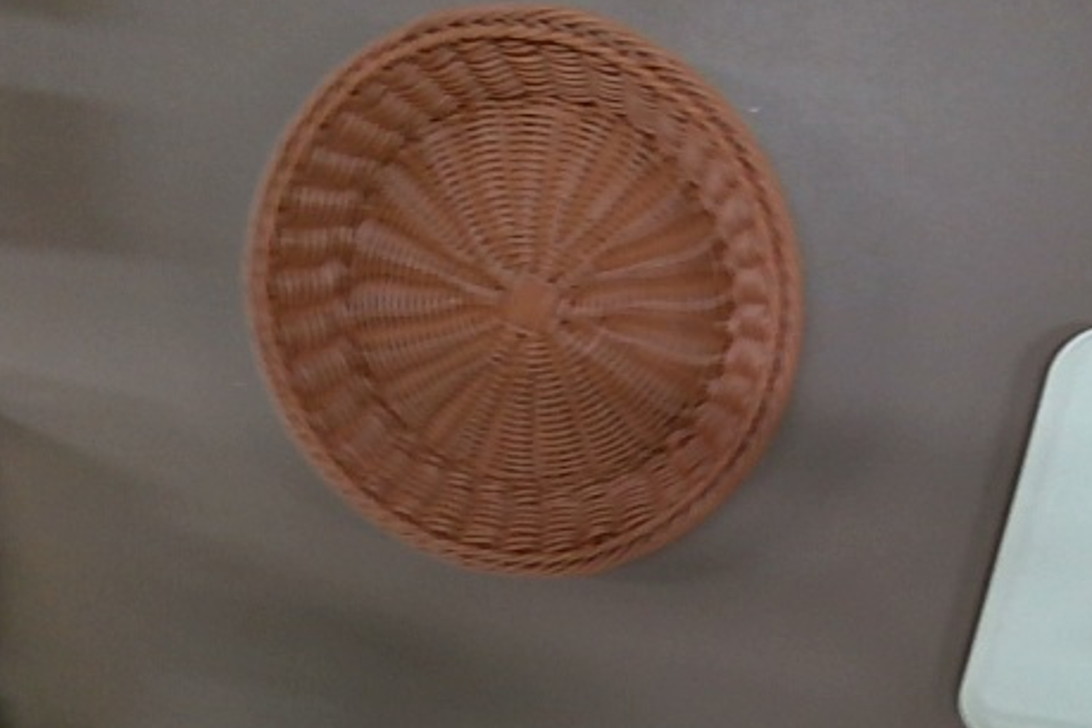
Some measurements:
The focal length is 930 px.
Let's figure out how wide the basket at 526,300 is.
Answer:
Approximately 290 millimeters.
How far away from the viewer does the basket at 526,300 sit?
Answer:
Approximately 516 millimeters.
